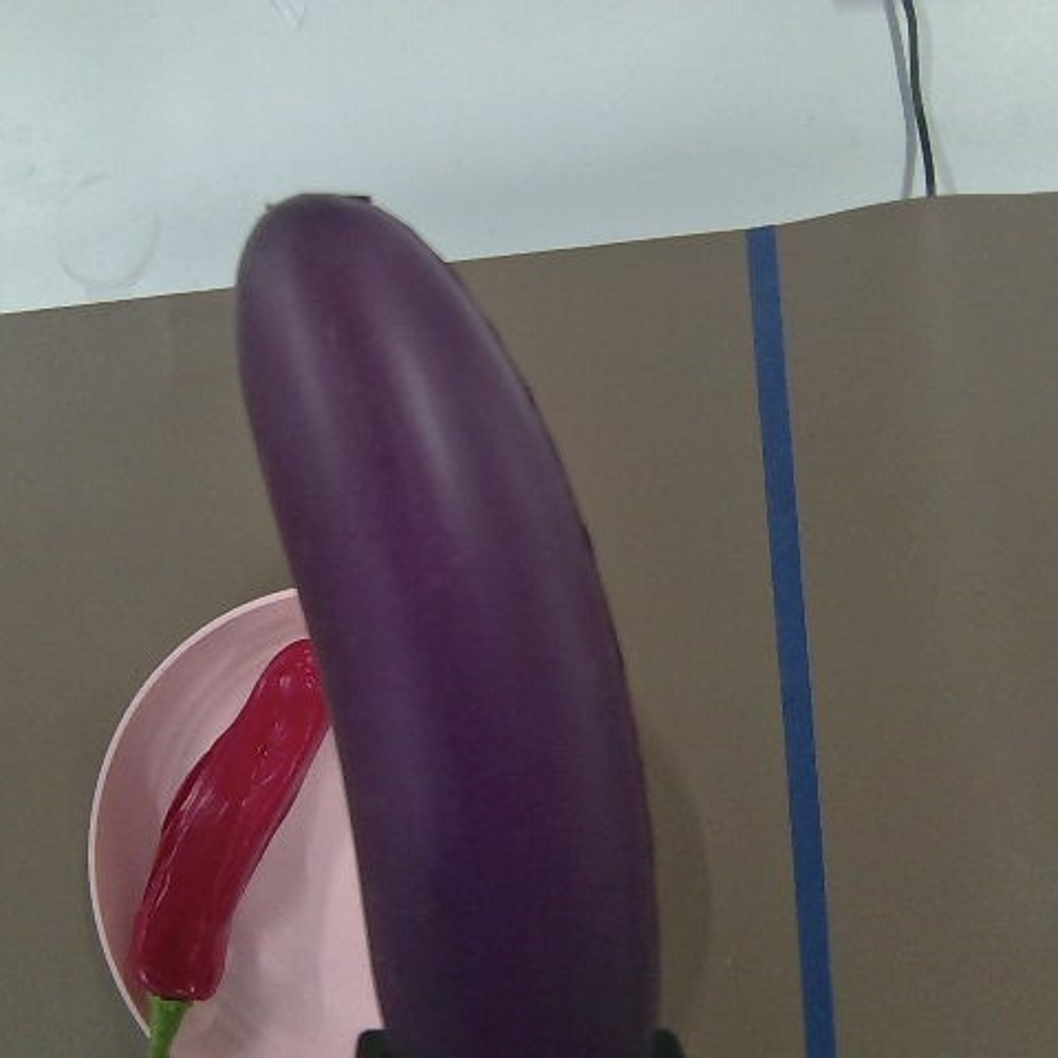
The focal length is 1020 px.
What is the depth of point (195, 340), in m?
0.416
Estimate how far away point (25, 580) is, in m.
0.427
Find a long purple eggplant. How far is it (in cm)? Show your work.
Pixel: (446, 730)
Edge pixels: (318, 656), (607, 605)
Size in the image = sqrt((607 - 318)^2 + (656 - 605)^2) = 293 px
Physical size: about 3.0 cm
Distance = focal length * physical size / size in the image = 1020 * 3.0 / 293 = 10.4 cm
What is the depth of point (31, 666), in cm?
42.4
